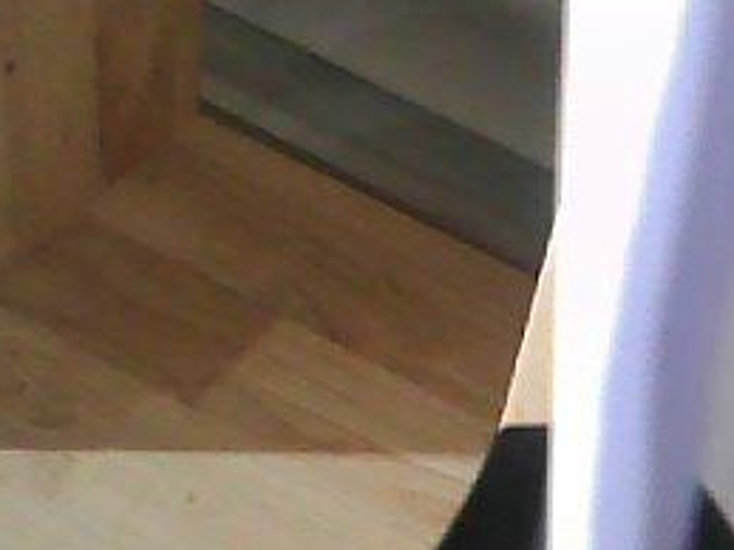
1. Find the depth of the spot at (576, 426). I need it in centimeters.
10.6
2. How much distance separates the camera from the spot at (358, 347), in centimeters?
75.4
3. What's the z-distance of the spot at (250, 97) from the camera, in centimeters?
95.0
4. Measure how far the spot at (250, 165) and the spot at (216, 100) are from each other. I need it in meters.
0.145
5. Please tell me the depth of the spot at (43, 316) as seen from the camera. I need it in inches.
29.4
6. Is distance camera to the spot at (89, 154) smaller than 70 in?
Yes.
